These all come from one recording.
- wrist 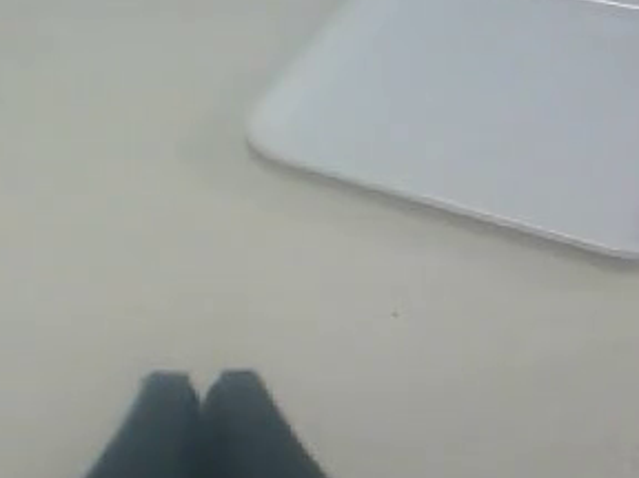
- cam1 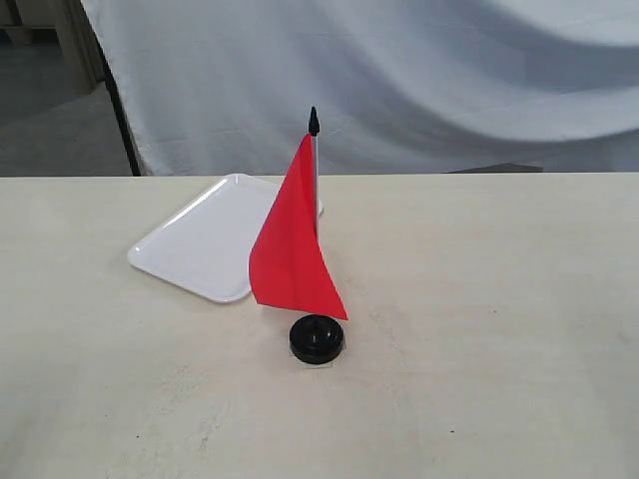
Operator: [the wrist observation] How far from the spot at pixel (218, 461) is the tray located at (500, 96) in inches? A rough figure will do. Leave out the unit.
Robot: 18
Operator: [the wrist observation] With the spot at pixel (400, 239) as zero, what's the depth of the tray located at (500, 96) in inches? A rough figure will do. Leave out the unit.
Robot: 4
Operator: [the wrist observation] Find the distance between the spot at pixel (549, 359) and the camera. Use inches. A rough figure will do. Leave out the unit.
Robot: 16
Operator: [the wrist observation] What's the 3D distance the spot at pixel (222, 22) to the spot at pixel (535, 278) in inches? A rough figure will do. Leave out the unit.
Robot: 10
